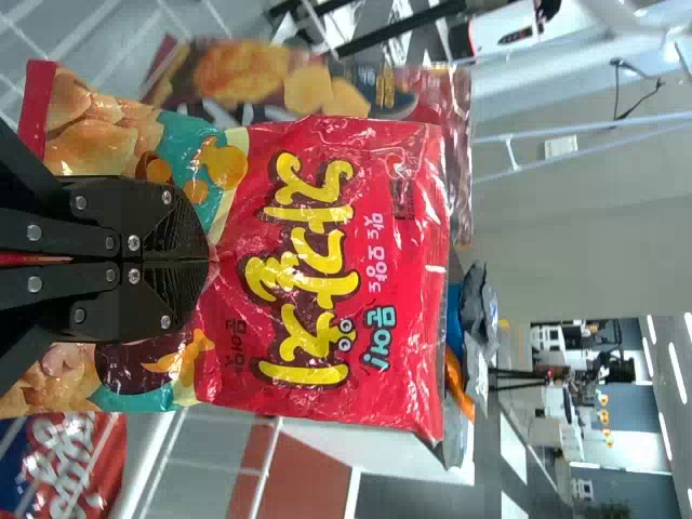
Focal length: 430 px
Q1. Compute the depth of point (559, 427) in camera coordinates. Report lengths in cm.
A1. 618.2

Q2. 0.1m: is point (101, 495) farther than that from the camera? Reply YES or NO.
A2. YES

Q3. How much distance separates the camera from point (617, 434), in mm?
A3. 6343

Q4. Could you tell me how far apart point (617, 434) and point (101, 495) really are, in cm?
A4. 780.2

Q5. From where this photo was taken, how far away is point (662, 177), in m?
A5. 1.400

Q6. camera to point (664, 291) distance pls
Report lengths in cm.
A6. 169.3

